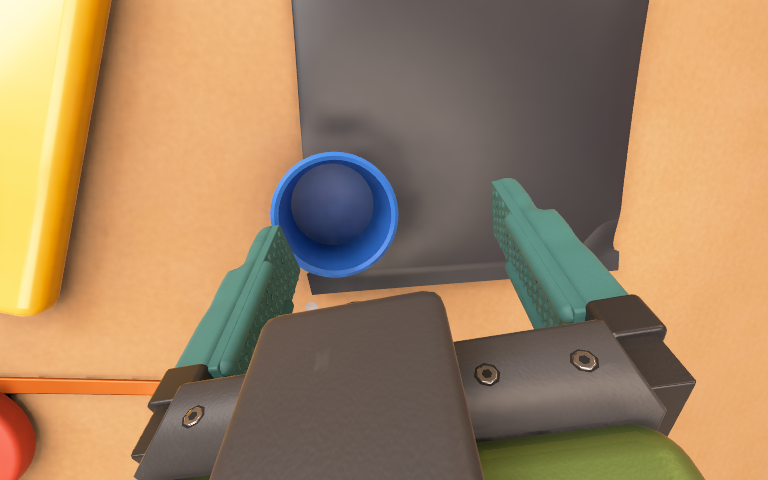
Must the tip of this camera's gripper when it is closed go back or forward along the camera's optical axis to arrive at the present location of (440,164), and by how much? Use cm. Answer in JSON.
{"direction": "forward", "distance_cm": 8.0}

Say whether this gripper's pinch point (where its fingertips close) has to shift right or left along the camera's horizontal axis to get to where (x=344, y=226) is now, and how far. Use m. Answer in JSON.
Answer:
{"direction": "left", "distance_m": 0.030}

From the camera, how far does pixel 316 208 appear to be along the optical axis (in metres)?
0.233

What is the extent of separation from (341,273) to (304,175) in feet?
0.257

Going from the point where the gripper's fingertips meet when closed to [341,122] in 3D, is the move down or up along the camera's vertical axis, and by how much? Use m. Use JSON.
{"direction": "up", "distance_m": 0.073}

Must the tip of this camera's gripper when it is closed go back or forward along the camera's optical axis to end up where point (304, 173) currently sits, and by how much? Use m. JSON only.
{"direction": "forward", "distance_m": 0.064}

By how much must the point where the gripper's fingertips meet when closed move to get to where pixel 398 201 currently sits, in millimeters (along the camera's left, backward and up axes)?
(-9, -89, 23)

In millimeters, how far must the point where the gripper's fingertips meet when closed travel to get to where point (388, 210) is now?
37

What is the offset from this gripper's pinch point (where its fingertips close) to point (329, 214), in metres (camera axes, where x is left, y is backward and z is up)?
(0.040, -0.077, 0.012)

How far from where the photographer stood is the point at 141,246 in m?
0.228

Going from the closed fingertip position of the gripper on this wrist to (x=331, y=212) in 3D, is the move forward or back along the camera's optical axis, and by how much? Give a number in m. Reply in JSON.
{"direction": "forward", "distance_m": 0.077}

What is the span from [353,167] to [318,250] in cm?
5.7

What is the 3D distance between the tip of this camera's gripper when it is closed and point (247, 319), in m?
0.074

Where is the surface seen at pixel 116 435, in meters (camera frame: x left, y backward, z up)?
(0.199, -0.254, -0.146)

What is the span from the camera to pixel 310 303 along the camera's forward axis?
0.061m

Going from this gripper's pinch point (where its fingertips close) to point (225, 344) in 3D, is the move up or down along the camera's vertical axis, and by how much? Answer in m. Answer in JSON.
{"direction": "down", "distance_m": 0.036}

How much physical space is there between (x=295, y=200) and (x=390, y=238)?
7.9 centimetres

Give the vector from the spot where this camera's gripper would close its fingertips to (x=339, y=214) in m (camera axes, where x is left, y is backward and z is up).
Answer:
(0.033, -0.079, 0.013)

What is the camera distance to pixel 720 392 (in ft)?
1.161

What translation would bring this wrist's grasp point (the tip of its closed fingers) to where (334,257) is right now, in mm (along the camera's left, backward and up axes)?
(33, -54, -16)
